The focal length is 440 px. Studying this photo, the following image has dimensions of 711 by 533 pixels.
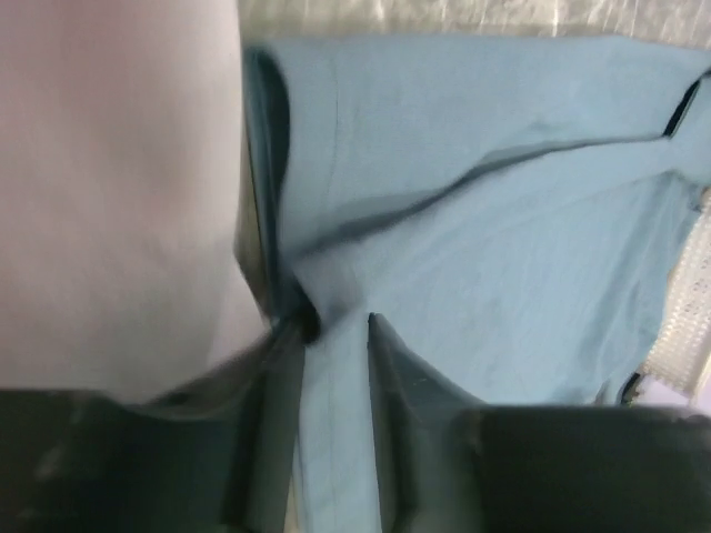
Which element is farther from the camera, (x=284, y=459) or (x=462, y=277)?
(x=462, y=277)

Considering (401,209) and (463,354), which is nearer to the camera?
(401,209)

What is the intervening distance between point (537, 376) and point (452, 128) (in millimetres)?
263

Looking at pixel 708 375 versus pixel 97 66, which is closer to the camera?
pixel 97 66

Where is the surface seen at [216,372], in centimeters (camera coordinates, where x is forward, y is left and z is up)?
(9.1, 2.9, -2.2)

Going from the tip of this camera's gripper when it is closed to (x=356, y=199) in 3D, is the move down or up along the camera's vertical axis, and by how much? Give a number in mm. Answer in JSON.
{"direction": "up", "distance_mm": 45}

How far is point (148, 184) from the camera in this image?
0.112 meters

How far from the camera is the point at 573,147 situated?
27.6 centimetres

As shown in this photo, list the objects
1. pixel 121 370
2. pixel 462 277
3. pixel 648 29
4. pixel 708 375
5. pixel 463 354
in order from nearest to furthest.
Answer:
pixel 121 370 → pixel 462 277 → pixel 463 354 → pixel 648 29 → pixel 708 375

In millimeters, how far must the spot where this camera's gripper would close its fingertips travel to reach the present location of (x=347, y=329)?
32

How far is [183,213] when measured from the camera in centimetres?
12.0

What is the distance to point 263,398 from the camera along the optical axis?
82 mm

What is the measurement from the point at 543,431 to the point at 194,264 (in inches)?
4.49

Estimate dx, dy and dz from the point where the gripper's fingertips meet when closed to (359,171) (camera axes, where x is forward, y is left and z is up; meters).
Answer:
(0.015, -0.008, 0.054)

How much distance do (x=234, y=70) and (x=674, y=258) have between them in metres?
0.654

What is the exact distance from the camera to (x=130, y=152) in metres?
0.107

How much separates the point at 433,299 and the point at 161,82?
6.43 inches

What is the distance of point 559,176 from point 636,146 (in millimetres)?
119

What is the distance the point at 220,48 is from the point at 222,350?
91mm

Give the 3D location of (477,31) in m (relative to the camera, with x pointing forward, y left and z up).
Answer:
(0.184, -0.053, 0.102)

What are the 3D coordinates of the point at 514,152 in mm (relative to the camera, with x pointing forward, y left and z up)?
(234, -87, 63)

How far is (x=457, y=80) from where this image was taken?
181 mm

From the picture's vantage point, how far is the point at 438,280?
0.225 metres

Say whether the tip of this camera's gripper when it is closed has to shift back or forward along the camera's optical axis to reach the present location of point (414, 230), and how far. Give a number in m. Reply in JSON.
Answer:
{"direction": "forward", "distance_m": 0.043}

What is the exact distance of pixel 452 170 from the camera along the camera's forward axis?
0.201 m

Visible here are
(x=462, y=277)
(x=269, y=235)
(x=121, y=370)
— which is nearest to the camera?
(x=121, y=370)

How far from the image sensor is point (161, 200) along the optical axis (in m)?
0.116
